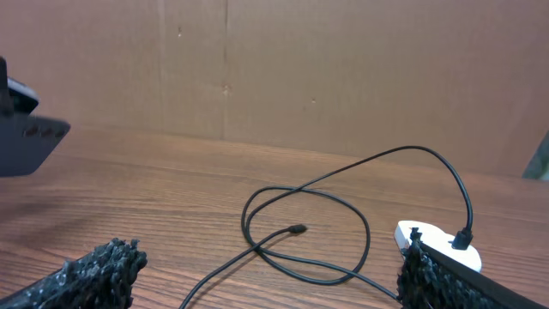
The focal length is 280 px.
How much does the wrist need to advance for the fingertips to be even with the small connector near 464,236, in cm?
15.2 centimeters

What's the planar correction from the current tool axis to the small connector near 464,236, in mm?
197 millimeters to the right / 124 millimeters down

